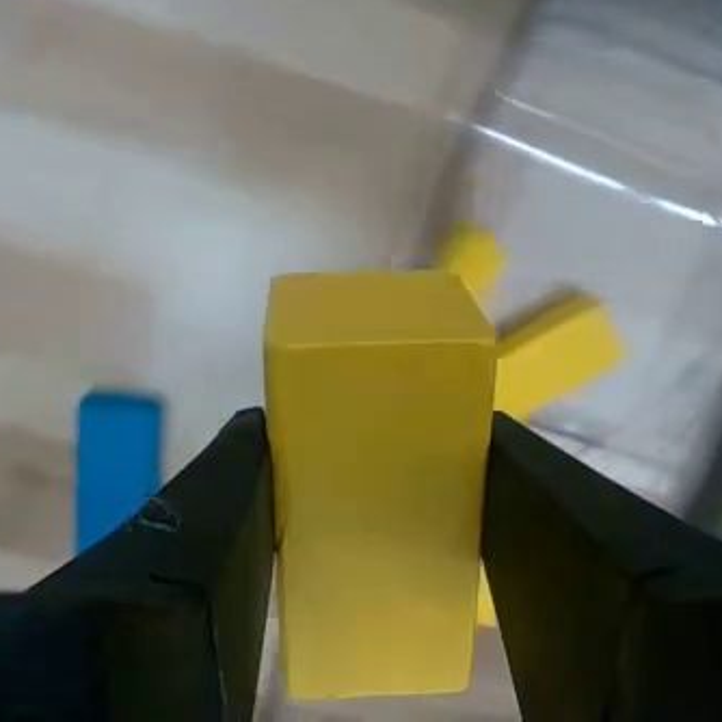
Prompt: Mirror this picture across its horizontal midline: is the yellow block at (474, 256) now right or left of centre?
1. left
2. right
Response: 2.

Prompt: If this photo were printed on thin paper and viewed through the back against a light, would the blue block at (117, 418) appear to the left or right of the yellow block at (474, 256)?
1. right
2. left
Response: 1.

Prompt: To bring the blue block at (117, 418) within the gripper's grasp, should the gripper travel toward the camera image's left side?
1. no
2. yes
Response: 2.

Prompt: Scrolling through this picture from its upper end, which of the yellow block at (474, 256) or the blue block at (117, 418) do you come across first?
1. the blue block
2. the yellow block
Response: 2.

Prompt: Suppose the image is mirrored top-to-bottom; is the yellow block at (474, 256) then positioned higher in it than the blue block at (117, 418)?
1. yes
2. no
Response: 2.

